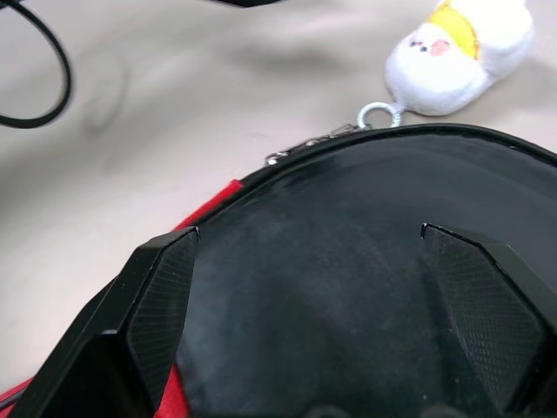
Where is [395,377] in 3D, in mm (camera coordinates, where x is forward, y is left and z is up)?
(105, -37, -52)

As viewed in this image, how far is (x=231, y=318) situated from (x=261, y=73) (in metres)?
0.165

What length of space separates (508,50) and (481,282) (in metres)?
0.171

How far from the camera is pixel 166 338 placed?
0.074 metres

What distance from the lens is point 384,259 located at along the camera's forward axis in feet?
0.412

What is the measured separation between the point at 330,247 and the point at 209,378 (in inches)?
2.44

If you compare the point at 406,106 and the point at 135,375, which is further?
the point at 406,106

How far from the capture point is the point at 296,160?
0.490 ft

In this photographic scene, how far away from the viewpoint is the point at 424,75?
188mm

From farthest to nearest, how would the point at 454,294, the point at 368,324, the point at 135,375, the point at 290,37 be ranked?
the point at 290,37 > the point at 368,324 > the point at 454,294 > the point at 135,375

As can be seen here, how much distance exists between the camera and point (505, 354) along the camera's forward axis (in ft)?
0.225

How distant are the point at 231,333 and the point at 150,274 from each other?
0.058 meters

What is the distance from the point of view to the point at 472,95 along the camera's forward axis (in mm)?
183

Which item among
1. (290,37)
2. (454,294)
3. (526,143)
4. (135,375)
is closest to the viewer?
(135,375)

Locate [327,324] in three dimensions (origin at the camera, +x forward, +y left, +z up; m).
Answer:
(0.117, -0.018, -0.039)

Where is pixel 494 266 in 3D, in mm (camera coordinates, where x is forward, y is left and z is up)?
(71, -46, -12)

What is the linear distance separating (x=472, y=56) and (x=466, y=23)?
2.0 centimetres

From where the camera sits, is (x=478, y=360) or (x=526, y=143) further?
(x=526, y=143)

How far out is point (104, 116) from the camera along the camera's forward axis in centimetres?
22.9

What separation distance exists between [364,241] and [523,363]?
7.1 centimetres

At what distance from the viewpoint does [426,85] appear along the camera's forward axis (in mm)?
186

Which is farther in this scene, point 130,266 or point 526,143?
point 526,143

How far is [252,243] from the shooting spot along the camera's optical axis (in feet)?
0.441
